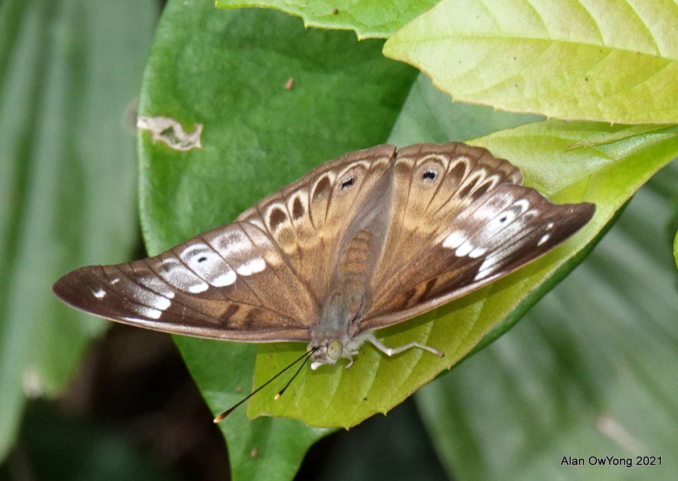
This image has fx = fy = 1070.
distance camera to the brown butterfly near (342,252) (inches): 5.2
